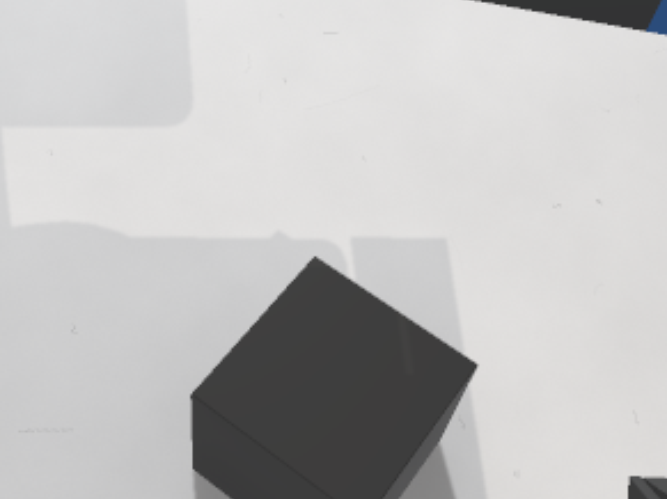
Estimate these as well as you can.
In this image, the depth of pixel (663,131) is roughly 0.327m.
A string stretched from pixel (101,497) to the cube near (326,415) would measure 0.067m.
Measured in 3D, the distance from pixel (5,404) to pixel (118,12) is 0.141m.
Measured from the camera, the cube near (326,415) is 0.213m away.
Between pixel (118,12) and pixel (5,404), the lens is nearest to pixel (5,404).
